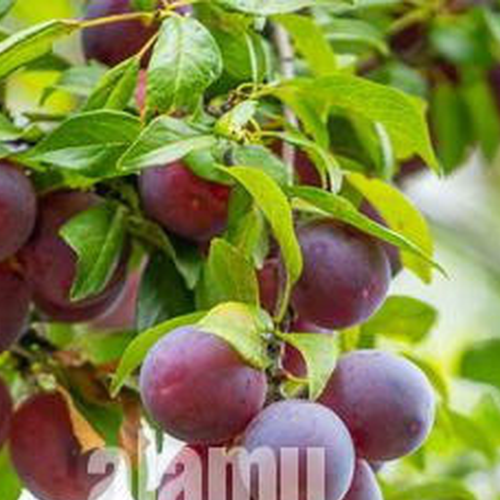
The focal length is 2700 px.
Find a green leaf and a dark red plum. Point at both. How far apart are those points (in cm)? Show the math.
Green leaf: pixel (275, 220), depth ≈ 73.5 cm
Dark red plum: pixel (62, 262), depth ≈ 79.3 cm
Offset across the image ≈ 6.1 cm
Depth offset = 79.3 − 73.5 = 5.8 cm
Total distance = √(offset across the image² + depth offset²) = √(6.1² + 5.8²) = 8.4 cm
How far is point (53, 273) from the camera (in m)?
0.795
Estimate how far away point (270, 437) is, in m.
0.699
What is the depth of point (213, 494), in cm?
72.9
